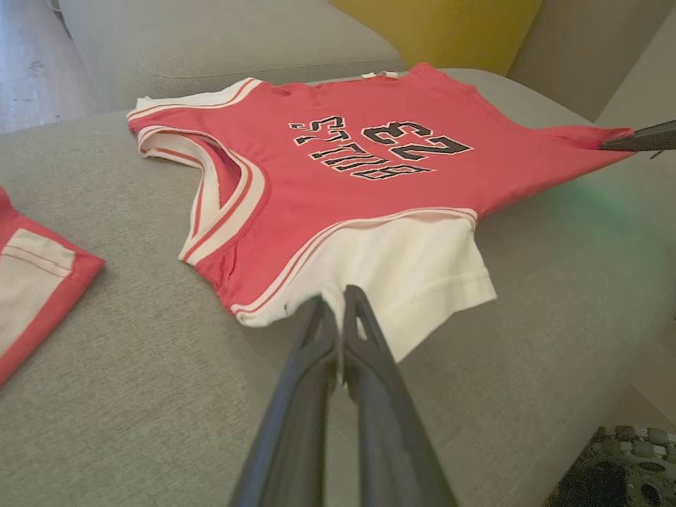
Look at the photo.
Input: Let me know the depth of pixel (89, 348). A rough figure will do.
Output: 19 cm
Input: Let me know the depth of pixel (630, 35). A rough figure will do.
Output: 79 cm
Input: Let me know the depth of pixel (136, 73). A rough figure will do.
Output: 54 cm
